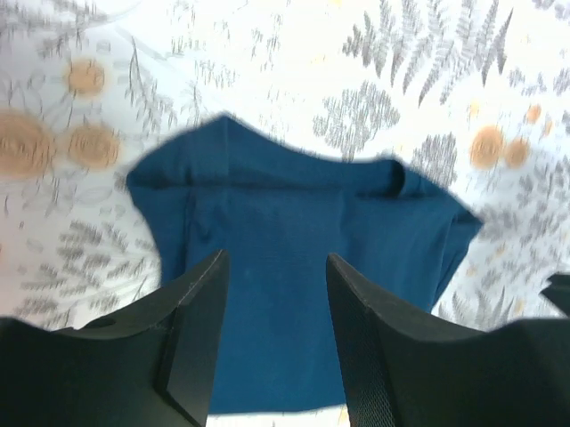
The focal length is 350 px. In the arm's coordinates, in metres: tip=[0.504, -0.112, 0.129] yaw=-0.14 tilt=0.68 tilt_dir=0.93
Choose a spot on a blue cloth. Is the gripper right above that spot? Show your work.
Blue cloth: at (220, 187)
Spot straight below the gripper: (228, 208)
Gap right in the image ≈ -0.004 m
Gap up in the image ≈ 0.013 m
Image right, in the arm's axes = (cos(yaw), sin(yaw)) = (cos(-0.14), sin(-0.14)) = (0.990, -0.140)
Image up, in the arm's axes = (-sin(yaw), cos(yaw)) = (0.140, 0.990)
Move = gap right × image right + gap up × image up = -0.004 × (0.990, -0.140) + 0.013 × (0.140, 0.990) = (-0.002, 0.013) m
Goal = tip + move = (0.504, -0.112) + (-0.002, 0.013) = (0.502, -0.099) m
Length of the move = √((-0.002)² + 0.013²) = 0.013 m
Lined up (within 0.02 m)? 0.013 < 0.02, so yes
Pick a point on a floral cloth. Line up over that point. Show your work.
Floral cloth: at (454, 88)
Spot straight below the gripper: (228, 208)
Gap right in the image ≈ 0.193 m
Gap up in the image ≈ 0.080 m
Image right, in the arm's axes = (cos(yaw), sin(yaw)) = (cos(-0.14), sin(-0.14)) = (0.990, -0.140)
Image up, in the arm's axes = (-sin(yaw), cos(yaw)) = (0.140, 0.990)
Move = gap right × image right + gap up × image up = 0.193 × (0.990, -0.140) + 0.080 × (0.140, 0.990) = (0.202, 0.052) m
Goal = tip + move = (0.504, -0.112) + (0.202, 0.052) = (0.706, -0.060) m
Length of the move = √(0.202² + 0.052²) = 0.209 m
Lined up already (within 0.02 m)? 0.209 ≥ 0.02, so no
